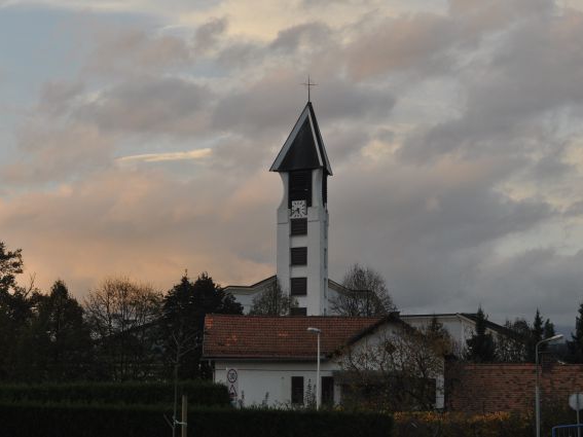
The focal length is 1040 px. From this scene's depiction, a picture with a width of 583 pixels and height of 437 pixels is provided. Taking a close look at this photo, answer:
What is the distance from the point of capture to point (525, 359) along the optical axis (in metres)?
74.7

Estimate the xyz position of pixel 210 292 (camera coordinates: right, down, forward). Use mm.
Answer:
(-5322, 4851, 67956)

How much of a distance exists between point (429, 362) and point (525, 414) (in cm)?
836

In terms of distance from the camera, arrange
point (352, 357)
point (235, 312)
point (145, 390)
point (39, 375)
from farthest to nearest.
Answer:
point (235, 312) > point (39, 375) > point (352, 357) > point (145, 390)

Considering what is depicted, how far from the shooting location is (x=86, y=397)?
128 feet

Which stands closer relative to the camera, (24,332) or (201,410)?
(201,410)

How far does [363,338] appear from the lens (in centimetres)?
4971

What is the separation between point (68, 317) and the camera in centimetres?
6258

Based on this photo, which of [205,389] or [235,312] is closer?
[205,389]

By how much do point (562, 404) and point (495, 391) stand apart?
8442 millimetres

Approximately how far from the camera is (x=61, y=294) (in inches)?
2788

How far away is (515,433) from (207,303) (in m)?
33.1

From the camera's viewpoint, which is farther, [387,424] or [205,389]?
[205,389]

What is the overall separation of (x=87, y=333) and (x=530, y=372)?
26475 millimetres

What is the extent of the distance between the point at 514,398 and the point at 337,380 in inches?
321

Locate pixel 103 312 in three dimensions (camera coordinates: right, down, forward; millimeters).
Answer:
(-12158, 6047, 67043)

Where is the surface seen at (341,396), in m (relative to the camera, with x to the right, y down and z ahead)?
(2.34, 8.27, 48.21)

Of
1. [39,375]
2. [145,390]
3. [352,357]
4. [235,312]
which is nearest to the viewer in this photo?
[145,390]

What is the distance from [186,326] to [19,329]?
398 inches

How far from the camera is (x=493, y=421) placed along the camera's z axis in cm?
3660

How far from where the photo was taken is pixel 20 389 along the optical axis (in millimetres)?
38129

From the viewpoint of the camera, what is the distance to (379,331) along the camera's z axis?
49.6 metres

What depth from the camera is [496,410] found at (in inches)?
1800
